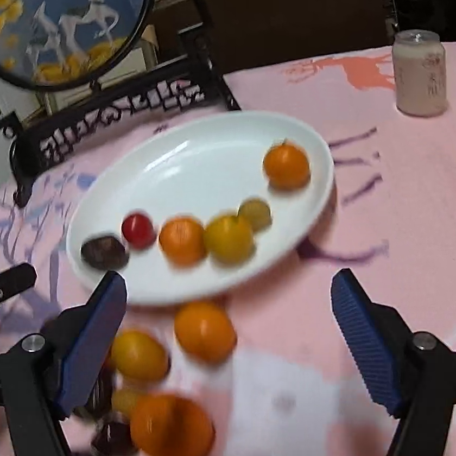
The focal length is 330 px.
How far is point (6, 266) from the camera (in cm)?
34.9
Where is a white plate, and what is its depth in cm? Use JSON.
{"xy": [201, 168], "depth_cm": 37.0}
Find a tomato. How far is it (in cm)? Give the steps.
Pixel: (137, 228)
Endpoints: (128, 214), (147, 247)
Apparent span = sqrt((147 - 128)^2 + (247 - 214)^2) = 38 px
Real span ≈ 3.3 cm
Distance = focal length * real span / apparent span = 330 * 3.3 / 38 = 28.7 cm
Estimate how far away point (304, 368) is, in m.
0.174
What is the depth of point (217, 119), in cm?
39.5
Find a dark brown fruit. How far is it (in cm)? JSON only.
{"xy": [104, 253], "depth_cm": 26.5}
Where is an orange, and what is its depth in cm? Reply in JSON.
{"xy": [203, 327], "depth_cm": 18.7}
